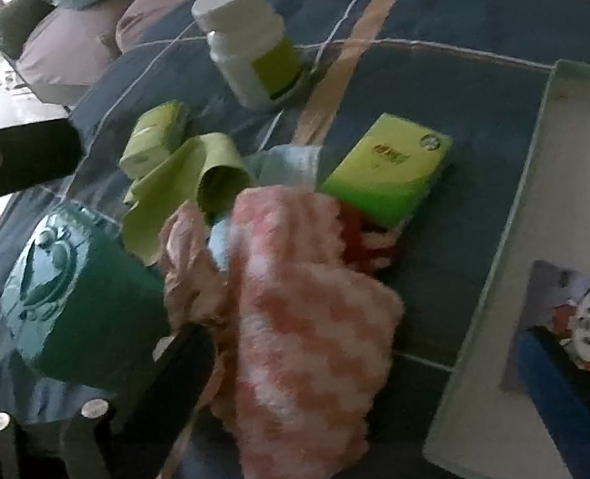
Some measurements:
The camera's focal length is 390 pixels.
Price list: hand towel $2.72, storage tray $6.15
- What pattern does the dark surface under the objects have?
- Pale lines and a tan stripe
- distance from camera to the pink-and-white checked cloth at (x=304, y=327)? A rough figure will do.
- 132 millimeters
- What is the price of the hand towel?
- The hand towel costs $2.72.
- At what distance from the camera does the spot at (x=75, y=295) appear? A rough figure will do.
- 153 millimeters
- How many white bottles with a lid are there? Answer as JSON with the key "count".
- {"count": 1}
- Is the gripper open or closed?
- Open
